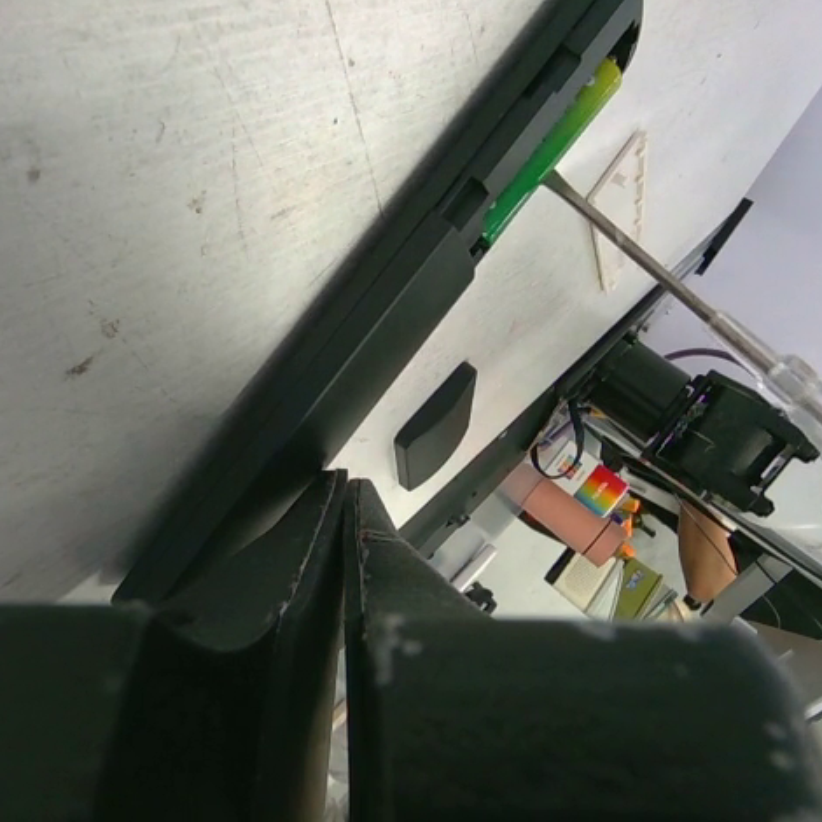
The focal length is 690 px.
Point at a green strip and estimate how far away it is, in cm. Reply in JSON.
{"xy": [599, 91], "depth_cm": 13.5}
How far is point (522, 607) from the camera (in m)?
2.778
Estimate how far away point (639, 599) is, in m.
2.961
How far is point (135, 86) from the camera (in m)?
0.068
